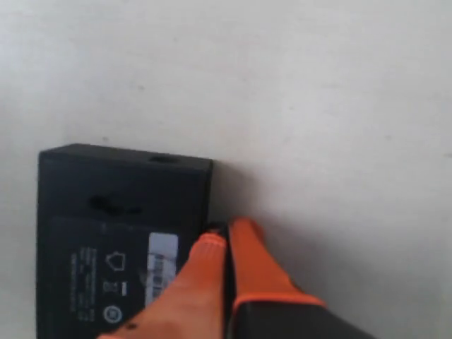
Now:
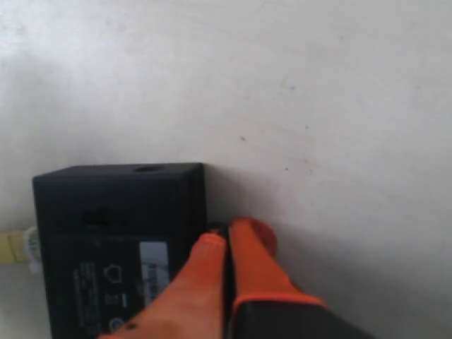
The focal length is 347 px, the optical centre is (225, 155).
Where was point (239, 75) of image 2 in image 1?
[95, 80]
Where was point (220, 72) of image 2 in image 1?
[77, 78]
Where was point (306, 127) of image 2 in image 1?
[162, 123]
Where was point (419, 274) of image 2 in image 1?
[270, 239]
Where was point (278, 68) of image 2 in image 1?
[130, 72]
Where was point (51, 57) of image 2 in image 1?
out of view
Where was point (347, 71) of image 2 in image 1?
[189, 71]
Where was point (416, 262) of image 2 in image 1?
[267, 230]
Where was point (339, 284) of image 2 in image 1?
hidden
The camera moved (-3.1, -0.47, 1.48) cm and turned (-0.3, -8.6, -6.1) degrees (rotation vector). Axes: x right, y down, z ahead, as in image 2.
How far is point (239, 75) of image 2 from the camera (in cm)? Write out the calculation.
Match in image 1: (95, 80)
Lens distortion: small
With the camera's turn undone = (95, 80) rotated by (0.3, 8.6, 6.1) degrees = (160, 71)
Shift in x = 160 - 239 = -79 px
Pixels from centre = 160 - 225 = -65 px
Depth = (focal length * move right - pixels from centre * move ahead) / shift = (347 * (-3.1) - (-65) * 1.48) / (-79) = (-1075.7 - (-96.2)) / (-79) = -979.5 / (-79) = 12.4 cm
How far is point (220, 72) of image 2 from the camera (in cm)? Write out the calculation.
Match in image 1: (77, 78)
Lens distortion: small
With the camera's turn undone = (77, 78) rotated by (0.3, 8.6, 6.1) degrees = (144, 68)
Shift in x = 144 - 220 = -76 px
Pixels from centre = 144 - 225 = -81 px
Depth = (focal length * move right - pixels from centre * move ahead) / shift = (347 * (-3.1) - (-81) * 1.48) / (-76) = (-1075.7 - (-119.88)) / (-76) = -955.82 / (-76) = 12.6 cm
